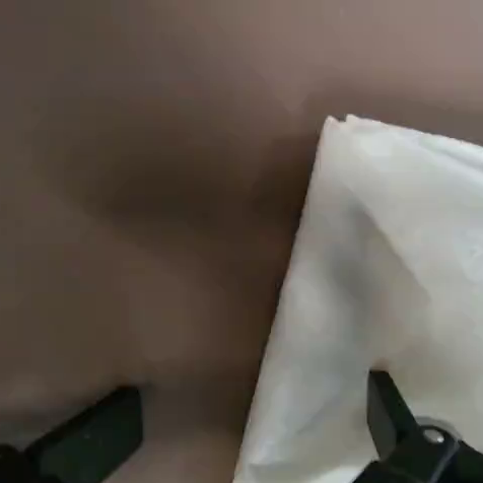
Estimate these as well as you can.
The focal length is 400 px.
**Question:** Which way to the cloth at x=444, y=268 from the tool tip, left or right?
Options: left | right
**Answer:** right

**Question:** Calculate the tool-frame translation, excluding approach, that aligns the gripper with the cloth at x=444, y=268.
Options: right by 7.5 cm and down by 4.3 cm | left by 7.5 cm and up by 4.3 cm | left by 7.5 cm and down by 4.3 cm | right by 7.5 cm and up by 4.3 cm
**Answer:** right by 7.5 cm and up by 4.3 cm

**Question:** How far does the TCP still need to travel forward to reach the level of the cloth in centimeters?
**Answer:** 0.6 cm

